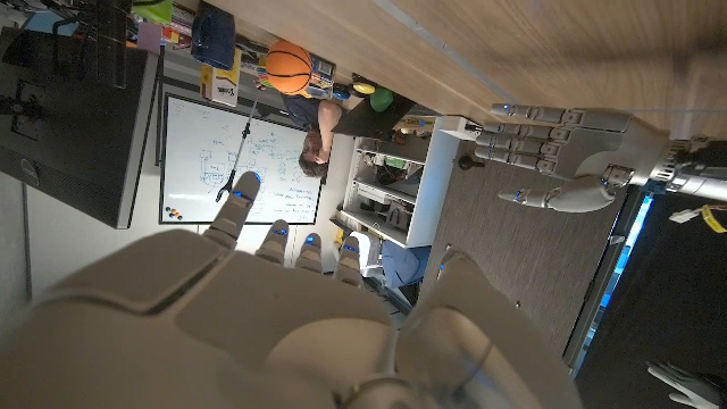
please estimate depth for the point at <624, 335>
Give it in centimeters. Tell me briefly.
Measured from the camera, the point at <624, 335> is 147.8 centimeters away.
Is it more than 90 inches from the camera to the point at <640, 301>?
no
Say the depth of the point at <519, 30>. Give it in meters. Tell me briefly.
In camera coordinates, the point at <519, 30> has a depth of 0.297 meters.
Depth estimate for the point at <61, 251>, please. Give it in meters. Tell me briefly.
The depth of the point at <61, 251> is 1.586 meters.
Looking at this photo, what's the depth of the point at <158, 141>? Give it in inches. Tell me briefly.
The point at <158, 141> sits 60.2 inches from the camera.
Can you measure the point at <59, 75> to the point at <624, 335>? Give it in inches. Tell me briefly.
The straight-line distance between the point at <59, 75> and the point at <624, 335> is 103.3 inches.
